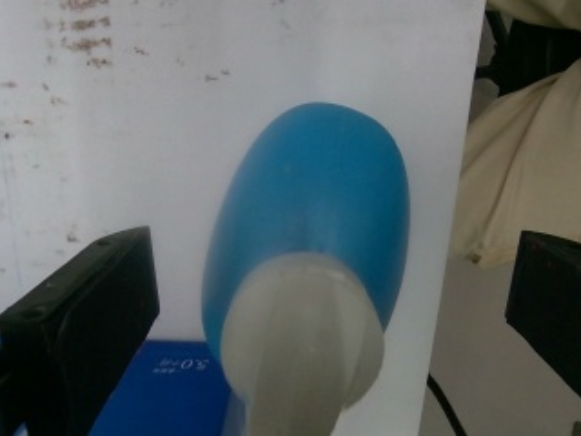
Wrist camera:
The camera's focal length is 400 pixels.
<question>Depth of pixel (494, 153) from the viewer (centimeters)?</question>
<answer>40.6 centimeters</answer>
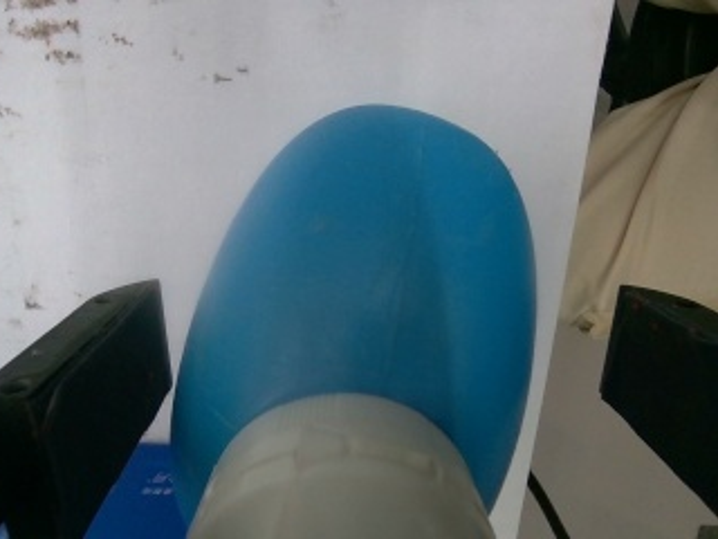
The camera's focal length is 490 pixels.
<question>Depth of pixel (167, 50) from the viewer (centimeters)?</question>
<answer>21.3 centimeters</answer>
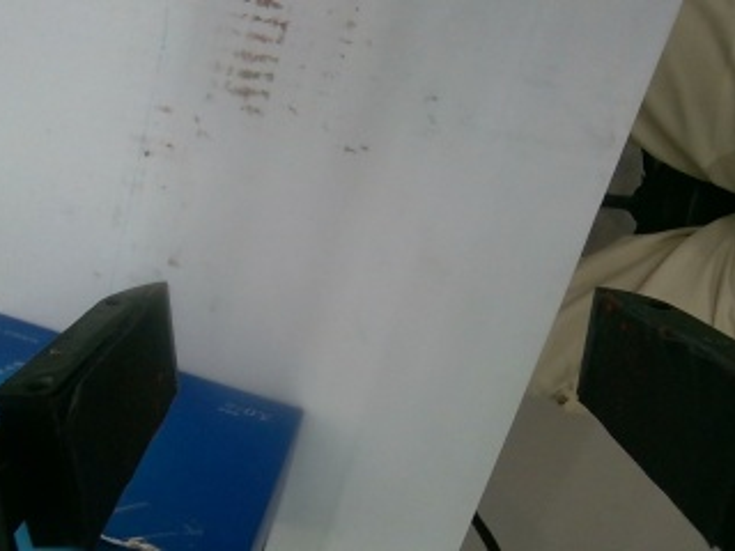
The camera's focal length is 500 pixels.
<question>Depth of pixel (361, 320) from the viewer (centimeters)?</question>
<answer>35.3 centimeters</answer>
